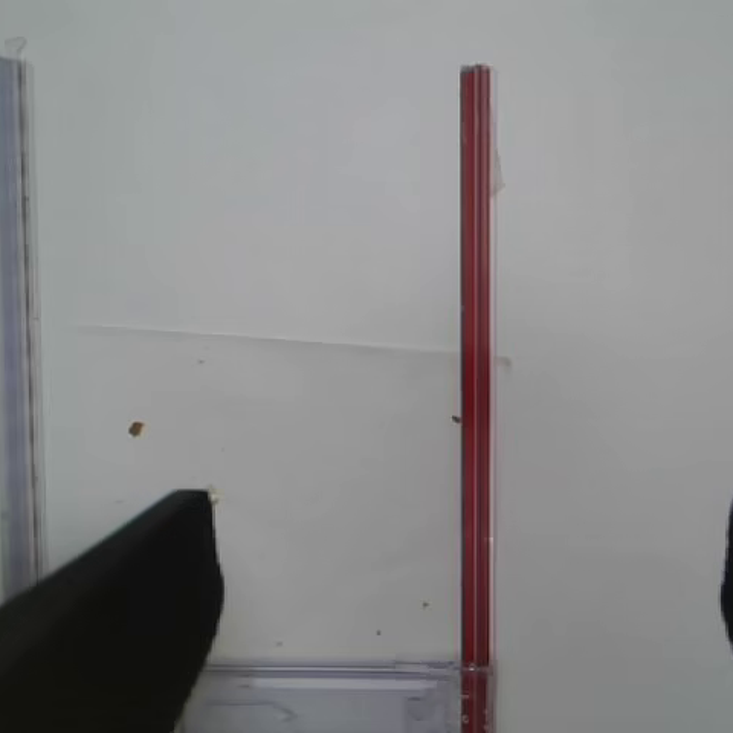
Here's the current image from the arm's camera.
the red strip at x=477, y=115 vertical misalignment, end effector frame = 5 centimetres up
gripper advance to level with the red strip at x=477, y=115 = 17 centimetres
